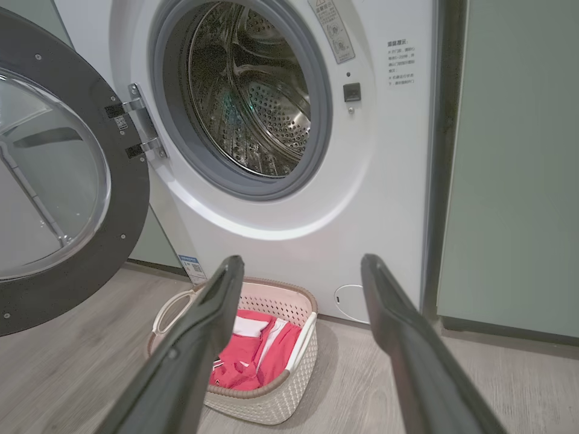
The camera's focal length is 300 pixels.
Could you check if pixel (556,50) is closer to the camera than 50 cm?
Yes

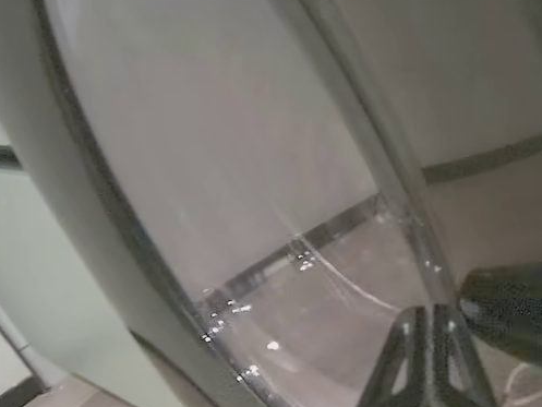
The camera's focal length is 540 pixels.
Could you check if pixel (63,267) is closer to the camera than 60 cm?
No

